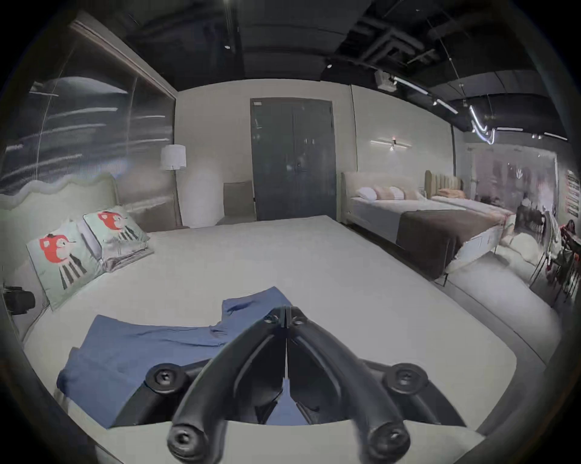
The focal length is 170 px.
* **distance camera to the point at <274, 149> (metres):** 2.61
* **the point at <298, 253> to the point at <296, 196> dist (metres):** 2.28
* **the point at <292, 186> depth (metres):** 2.84
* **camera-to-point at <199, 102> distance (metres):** 2.13
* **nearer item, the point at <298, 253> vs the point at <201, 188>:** point at <298, 253>
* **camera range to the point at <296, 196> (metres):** 2.90
